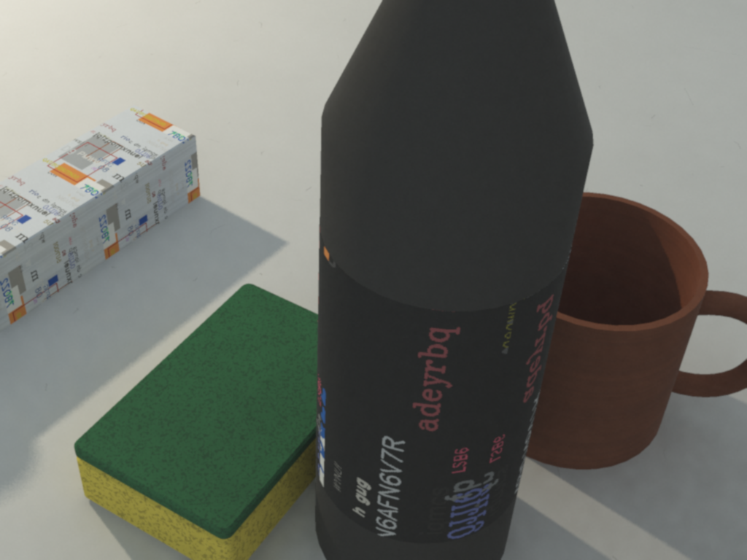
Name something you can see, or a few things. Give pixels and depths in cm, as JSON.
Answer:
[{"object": "sponge", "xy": [214, 432], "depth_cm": 41.4}]

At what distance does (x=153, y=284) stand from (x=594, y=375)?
0.222 metres

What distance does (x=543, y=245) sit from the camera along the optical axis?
292 millimetres

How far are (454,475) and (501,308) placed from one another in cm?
7.3

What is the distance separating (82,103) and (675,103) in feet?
1.174

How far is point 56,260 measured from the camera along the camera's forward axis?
502 mm

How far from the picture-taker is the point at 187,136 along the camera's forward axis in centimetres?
54.6

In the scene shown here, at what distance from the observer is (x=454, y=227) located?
0.911 feet

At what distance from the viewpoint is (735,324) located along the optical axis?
0.519 m

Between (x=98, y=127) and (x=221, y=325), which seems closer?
(x=221, y=325)

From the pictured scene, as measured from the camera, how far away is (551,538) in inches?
16.64

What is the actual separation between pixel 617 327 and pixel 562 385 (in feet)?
0.119

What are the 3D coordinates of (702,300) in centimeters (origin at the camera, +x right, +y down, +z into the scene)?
(12.5, 0.8, 41.1)

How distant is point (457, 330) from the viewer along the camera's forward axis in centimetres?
30.3

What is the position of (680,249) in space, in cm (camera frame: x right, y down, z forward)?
(12.6, -1.2, 44.2)

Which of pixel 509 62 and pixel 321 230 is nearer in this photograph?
pixel 509 62

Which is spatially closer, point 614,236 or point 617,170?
point 614,236

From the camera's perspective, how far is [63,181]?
0.513m
